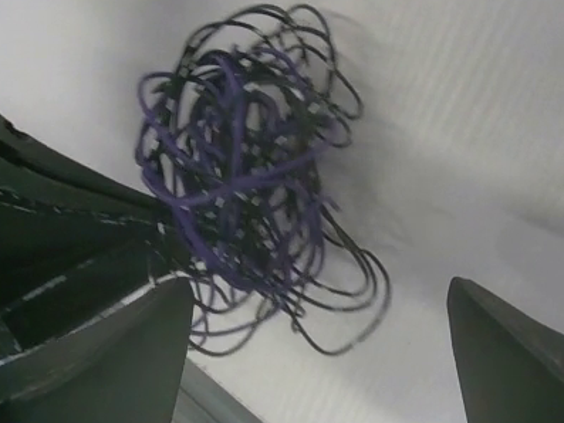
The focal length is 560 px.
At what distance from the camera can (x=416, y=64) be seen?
0.609 ft

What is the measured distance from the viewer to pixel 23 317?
18.3 cm

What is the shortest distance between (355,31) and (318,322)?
4.35 inches

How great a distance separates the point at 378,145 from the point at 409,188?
0.76 inches

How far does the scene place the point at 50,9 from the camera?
0.308m

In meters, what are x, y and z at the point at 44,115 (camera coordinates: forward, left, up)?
(0.320, 0.131, 0.053)

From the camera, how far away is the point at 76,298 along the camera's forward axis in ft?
0.643

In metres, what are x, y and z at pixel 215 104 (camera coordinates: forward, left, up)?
(0.189, 0.022, 0.036)

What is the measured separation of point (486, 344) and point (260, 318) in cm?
13.3

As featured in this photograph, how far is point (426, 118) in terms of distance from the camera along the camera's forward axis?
0.606ft

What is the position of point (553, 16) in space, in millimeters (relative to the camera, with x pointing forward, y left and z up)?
(159, -80, 58)

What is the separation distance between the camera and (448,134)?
18.1 cm

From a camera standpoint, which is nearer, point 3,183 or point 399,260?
point 3,183

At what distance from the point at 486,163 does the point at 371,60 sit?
5.6cm

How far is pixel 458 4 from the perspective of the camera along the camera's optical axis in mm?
176

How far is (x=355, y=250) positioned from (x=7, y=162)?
4.59 inches

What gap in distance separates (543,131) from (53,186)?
0.149 m

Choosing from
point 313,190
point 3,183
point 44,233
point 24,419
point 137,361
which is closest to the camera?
point 24,419

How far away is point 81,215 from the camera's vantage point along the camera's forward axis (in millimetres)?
183

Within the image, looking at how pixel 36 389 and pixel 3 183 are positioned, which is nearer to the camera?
pixel 36 389

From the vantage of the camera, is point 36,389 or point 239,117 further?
point 239,117

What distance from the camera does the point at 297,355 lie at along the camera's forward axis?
226 millimetres

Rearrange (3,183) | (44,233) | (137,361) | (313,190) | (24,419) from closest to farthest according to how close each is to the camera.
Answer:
(24,419), (137,361), (3,183), (44,233), (313,190)
